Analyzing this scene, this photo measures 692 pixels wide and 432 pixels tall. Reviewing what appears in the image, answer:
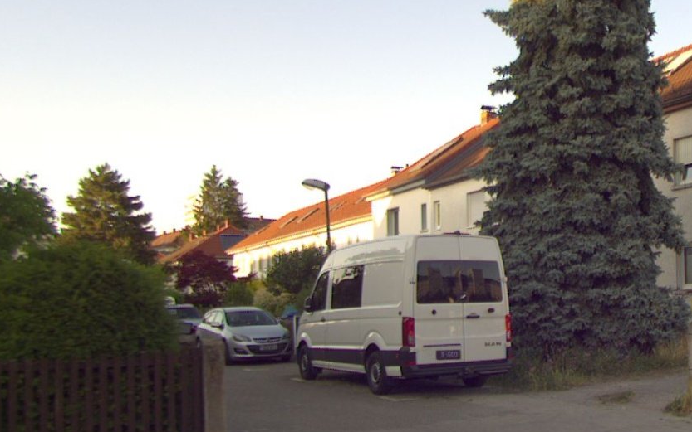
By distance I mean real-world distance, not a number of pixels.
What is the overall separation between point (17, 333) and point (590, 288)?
38.0 ft

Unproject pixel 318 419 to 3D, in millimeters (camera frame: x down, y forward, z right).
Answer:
(2475, 10429, -324)

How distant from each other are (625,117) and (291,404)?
8597mm

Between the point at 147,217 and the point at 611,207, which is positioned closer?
the point at 611,207

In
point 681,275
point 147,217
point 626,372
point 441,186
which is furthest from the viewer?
point 147,217

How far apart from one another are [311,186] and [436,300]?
959 cm

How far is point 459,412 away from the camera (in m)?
10.6

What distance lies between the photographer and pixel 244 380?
17026 mm

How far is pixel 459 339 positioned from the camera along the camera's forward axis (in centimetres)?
1267

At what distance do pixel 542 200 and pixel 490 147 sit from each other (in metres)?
2.10

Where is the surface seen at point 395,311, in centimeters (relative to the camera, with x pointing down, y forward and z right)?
(143, 1288, 80)

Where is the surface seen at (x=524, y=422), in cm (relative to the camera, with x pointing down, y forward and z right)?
(236, 950, 212)

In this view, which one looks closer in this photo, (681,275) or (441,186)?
(681,275)

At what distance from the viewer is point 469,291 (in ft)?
42.2

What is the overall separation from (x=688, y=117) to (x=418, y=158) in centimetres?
1902

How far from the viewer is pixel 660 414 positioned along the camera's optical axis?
31.6 feet

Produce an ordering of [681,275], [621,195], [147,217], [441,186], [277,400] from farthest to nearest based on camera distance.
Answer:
[147,217] → [441,186] → [681,275] → [621,195] → [277,400]

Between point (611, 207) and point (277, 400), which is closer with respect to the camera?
point (277, 400)

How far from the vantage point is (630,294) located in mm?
15104

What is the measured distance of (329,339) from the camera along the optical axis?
51.2 feet

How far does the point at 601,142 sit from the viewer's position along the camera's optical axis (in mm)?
15780

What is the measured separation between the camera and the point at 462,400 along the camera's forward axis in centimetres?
1188

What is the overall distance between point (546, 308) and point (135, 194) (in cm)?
6264
